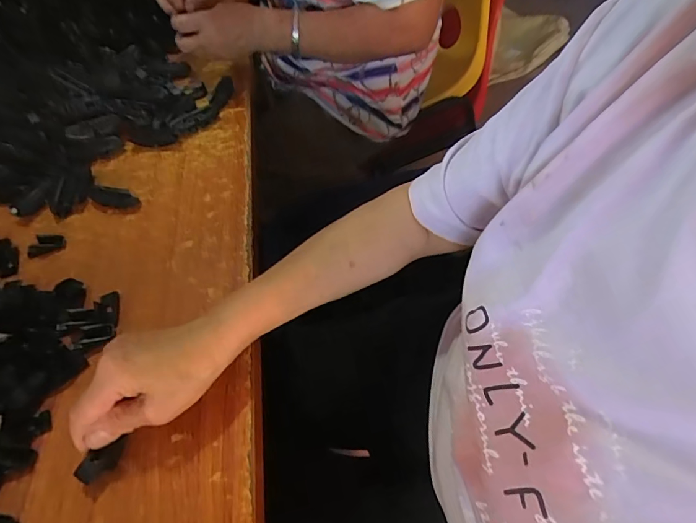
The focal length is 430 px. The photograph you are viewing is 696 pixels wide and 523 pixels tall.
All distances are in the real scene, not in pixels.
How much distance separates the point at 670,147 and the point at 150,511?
15.57 inches

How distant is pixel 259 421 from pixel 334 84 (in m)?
0.636

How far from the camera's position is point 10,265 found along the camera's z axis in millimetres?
494

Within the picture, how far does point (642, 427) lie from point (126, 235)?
1.668 ft

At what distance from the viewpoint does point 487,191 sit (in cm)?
31.4

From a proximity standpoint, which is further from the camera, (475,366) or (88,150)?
(88,150)

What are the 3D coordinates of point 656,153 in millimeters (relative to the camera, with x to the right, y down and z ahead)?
(146, -51, 203)

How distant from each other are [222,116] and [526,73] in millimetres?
1818

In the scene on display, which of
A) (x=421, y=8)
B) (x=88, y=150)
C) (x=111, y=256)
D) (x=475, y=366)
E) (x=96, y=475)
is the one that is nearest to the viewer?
(x=475, y=366)

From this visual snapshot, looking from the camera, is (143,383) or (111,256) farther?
(111,256)

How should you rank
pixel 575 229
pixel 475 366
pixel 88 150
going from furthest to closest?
1. pixel 88 150
2. pixel 475 366
3. pixel 575 229

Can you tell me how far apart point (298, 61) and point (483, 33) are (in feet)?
1.424

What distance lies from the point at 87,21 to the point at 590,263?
34.80 inches

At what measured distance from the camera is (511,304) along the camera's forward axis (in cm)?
26.9

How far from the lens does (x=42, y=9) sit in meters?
0.730

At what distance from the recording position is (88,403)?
0.307 meters

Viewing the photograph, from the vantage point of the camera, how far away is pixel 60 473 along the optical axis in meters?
0.340

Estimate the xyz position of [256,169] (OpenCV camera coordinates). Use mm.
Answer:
(-180, -181, 845)

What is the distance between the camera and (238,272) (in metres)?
0.451

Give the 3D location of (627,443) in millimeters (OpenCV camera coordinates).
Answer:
(128, 83, 196)

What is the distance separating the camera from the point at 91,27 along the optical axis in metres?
0.738

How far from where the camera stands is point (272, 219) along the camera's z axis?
968 mm

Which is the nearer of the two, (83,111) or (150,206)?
(150,206)
